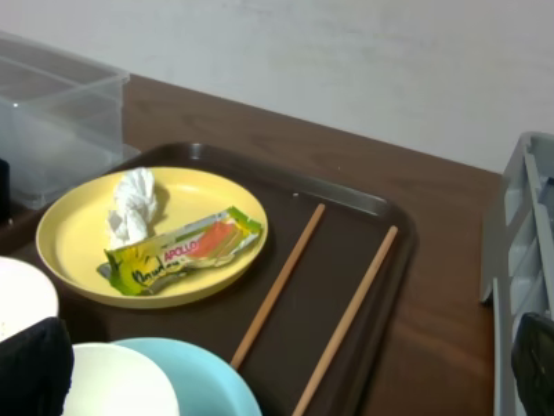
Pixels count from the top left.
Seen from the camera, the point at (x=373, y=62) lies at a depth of 57.3 centimetres.
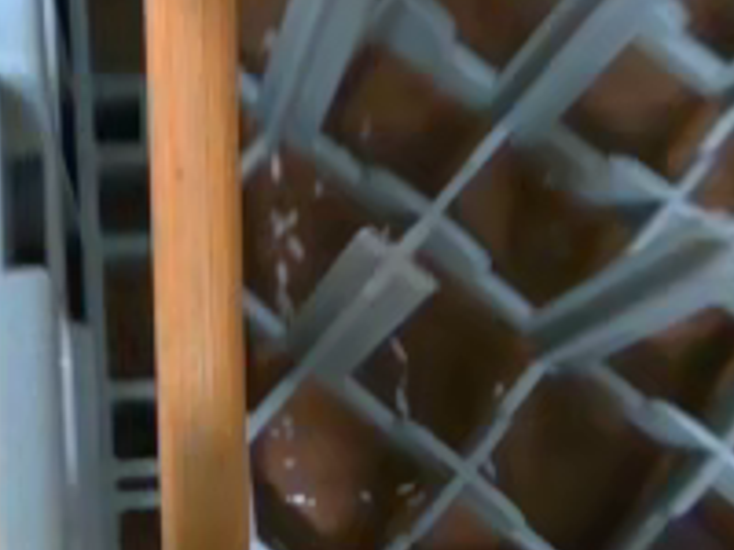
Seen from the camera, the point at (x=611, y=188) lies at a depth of 28.1 centimetres.
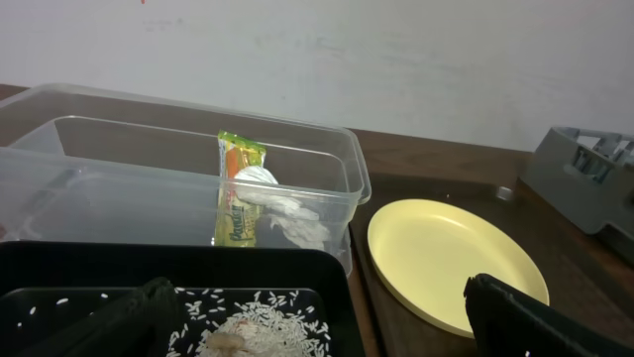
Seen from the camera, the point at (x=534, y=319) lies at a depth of 6.6 centimetres.
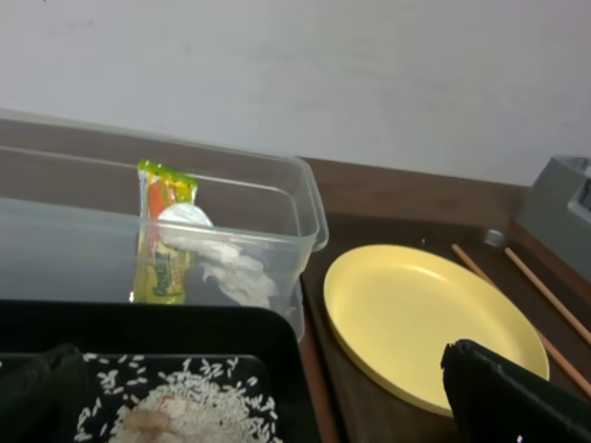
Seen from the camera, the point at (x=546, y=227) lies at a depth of 54.9 centimetres.
